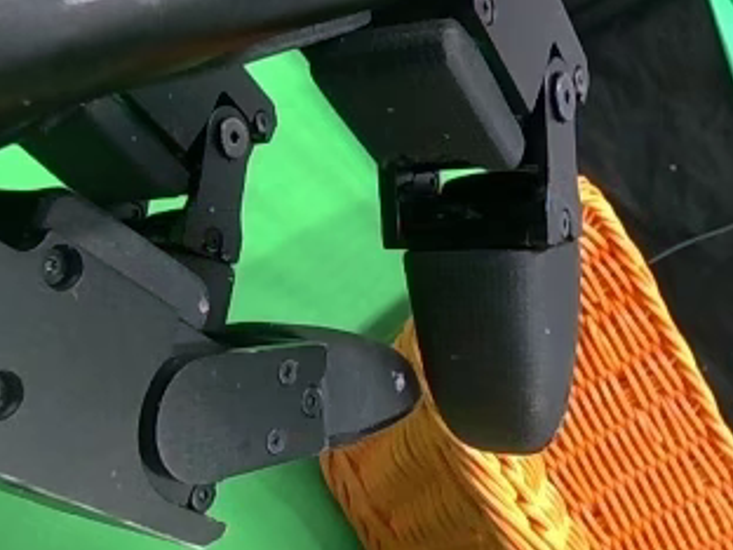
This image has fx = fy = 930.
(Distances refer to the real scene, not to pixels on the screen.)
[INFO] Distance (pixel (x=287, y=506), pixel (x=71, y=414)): 23.5 centimeters
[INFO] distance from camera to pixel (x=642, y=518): 44.4 centimeters
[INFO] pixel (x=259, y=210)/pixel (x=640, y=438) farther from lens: pixel (x=640, y=438)
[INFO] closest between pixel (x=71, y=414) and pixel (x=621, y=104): pixel (x=71, y=414)
